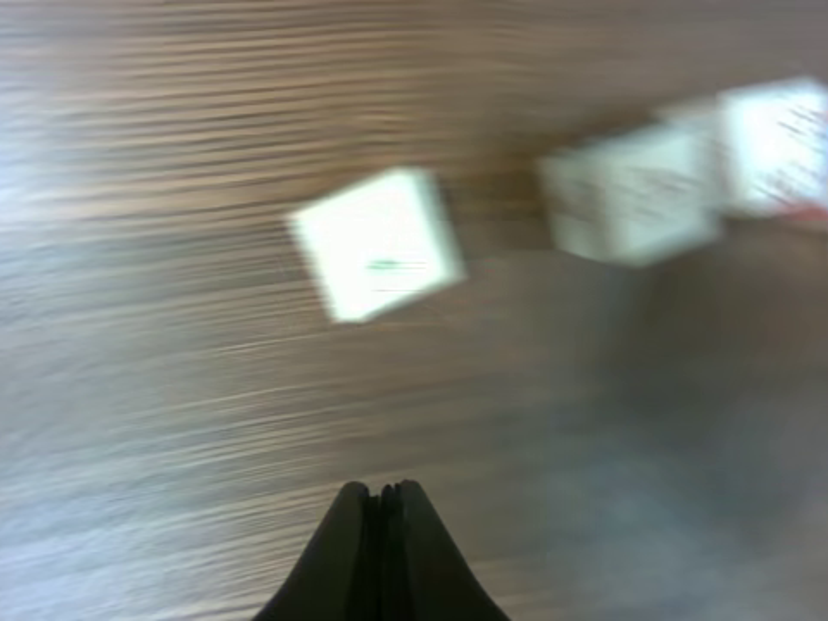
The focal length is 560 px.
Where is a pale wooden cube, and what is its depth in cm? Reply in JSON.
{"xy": [632, 214], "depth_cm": 14.6}
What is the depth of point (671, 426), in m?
0.198
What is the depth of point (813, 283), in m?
0.197
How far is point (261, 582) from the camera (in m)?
0.180
